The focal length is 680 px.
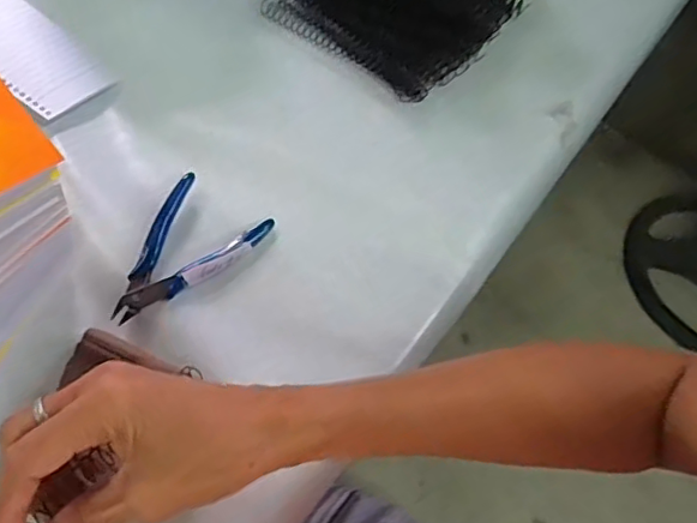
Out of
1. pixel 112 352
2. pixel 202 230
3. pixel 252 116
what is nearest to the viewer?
pixel 112 352

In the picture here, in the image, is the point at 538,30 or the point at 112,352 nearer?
the point at 112,352

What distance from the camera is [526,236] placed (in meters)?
1.43

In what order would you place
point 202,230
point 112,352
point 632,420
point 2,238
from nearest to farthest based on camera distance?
1. point 2,238
2. point 632,420
3. point 112,352
4. point 202,230

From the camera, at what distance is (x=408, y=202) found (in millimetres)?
513

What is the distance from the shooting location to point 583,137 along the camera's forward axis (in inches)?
22.88

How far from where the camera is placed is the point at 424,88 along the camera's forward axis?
55.8 centimetres

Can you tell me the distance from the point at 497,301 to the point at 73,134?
105.5 centimetres

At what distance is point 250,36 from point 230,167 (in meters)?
0.14

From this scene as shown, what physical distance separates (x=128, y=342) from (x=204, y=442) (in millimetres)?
151

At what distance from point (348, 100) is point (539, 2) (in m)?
0.20

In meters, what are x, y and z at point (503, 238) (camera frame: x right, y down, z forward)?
(0.107, -0.017, 0.514)

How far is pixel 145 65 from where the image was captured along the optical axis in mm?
539

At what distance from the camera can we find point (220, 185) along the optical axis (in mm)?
482

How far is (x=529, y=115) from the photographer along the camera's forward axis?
56.6cm

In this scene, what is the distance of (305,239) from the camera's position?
0.47 metres

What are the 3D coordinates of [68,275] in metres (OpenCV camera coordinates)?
(-0.186, 0.009, 0.422)

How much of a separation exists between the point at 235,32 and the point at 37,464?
1.369 ft

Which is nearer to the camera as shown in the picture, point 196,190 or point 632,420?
point 632,420

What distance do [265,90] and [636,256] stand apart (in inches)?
51.48

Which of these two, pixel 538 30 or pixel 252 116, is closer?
pixel 252 116

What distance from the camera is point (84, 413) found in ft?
0.85

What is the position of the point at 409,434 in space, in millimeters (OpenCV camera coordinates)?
(26, 82, 327)
